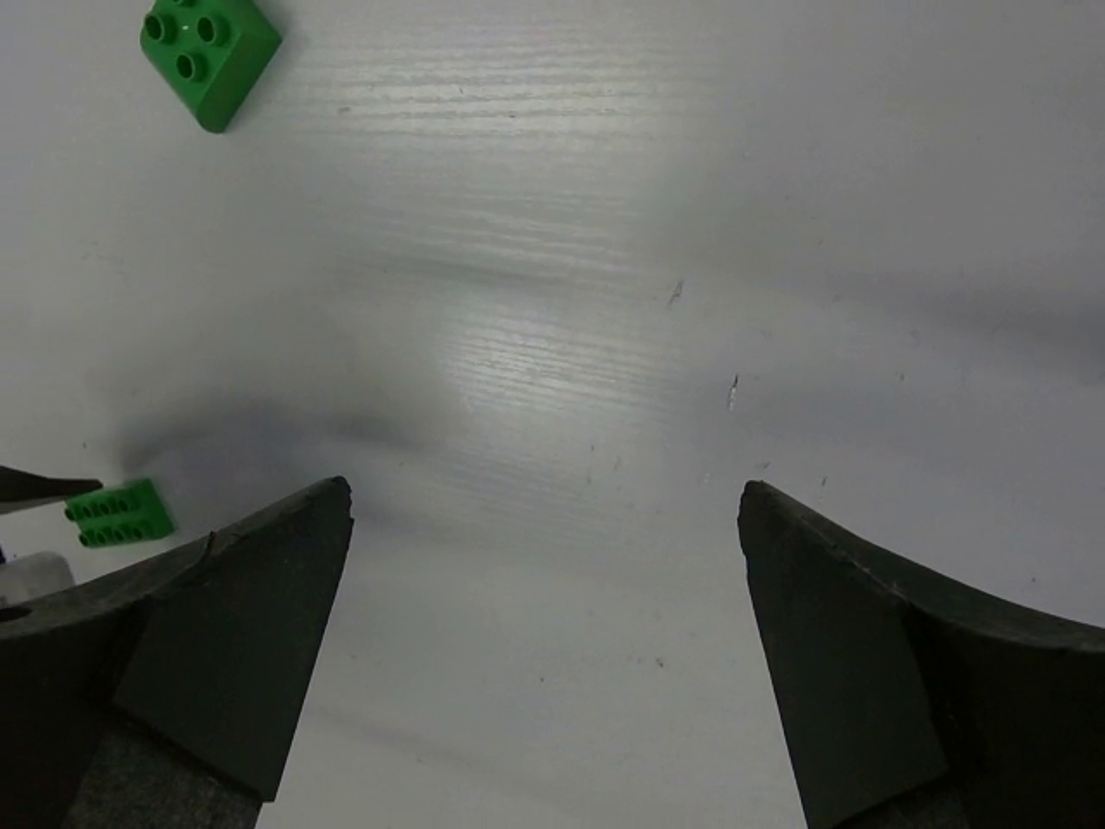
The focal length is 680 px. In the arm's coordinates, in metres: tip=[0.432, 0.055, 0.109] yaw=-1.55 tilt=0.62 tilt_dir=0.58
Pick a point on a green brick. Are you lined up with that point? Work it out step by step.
Green brick: pixel (128, 513)
Spot straight below the gripper: (650, 374)
Gap right in the picture ≈ -0.273 m
Gap up in the picture ≈ -0.102 m
Picture right, in the arm's axes = (cos(yaw), sin(yaw)) = (cos(-1.55), sin(-1.55)) = (0.021, -1.000)
Picture up, in the arm's axes = (-sin(yaw), cos(yaw)) = (1.000, 0.021)
Move = gap right × picture right + gap up × picture up = -0.273 × (0.021, -1.000) + (-0.102) × (1.000, 0.021) = (-0.108, 0.271) m
Target = tip + move = (0.432, 0.055) + (-0.108, 0.271) = (0.324, 0.326) m
Distance to move = √((-0.108)² + 0.271²) = 0.292 m
Lined up (within 0.02 m)? 0.292 ≥ 0.02, so no
